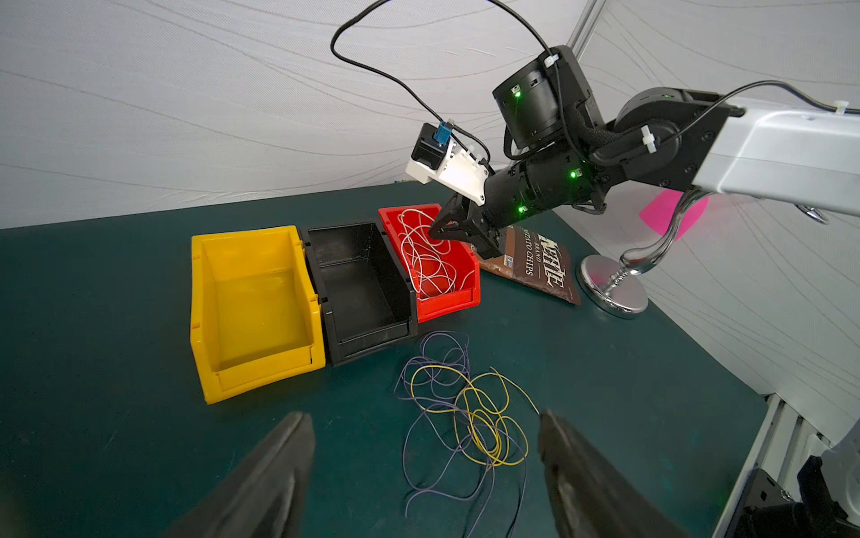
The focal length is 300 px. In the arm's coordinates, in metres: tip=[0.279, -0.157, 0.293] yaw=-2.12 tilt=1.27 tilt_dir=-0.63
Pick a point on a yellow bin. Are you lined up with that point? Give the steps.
Yellow bin: pixel (255, 303)
Spot straight below the gripper: (349, 536)
Gap right in the picture: about -0.165 m
Gap up in the picture: about 0.224 m
Picture right, in the arm's axes = (cos(yaw), sin(yaw)) = (cos(-2.12), sin(-2.12)) = (-0.522, -0.853)
Picture up, in the arm's axes = (-sin(yaw), cos(yaw)) = (0.853, -0.522)
Move = gap right * picture right + gap up * picture up = -0.165 * (-0.522, -0.853) + 0.224 * (0.853, -0.522) = (0.277, 0.024) m
Goal = tip + move = (0.279, -0.157) + (0.277, 0.024) = (0.556, -0.133) m
Length of the move = sqrt(0.277^2 + 0.024^2) = 0.278 m
Lined up (within 0.02 m)? 0.278 >= 0.02, so no
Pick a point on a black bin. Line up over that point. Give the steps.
Black bin: pixel (359, 277)
Spot straight below the gripper: (349, 536)
Gap right in the picture: about -0.035 m, ignoring height (the point only appears right of the landing spot because of the viewpoint)
Gap up in the picture: about 0.298 m
Picture right, in the arm's axes = (cos(yaw), sin(yaw)) = (cos(-2.12), sin(-2.12)) = (-0.522, -0.853)
Picture up, in the arm's axes = (-sin(yaw), cos(yaw)) = (0.853, -0.522)
Move = gap right * picture right + gap up * picture up = -0.035 * (-0.522, -0.853) + 0.298 * (0.853, -0.522) = (0.272, -0.126) m
Goal = tip + move = (0.279, -0.157) + (0.272, -0.126) = (0.551, -0.283) m
Length of the move = sqrt(0.272^2 + (-0.126)^2) = 0.300 m
Lined up before moving (within 0.02 m)? 0.300 >= 0.02, so no
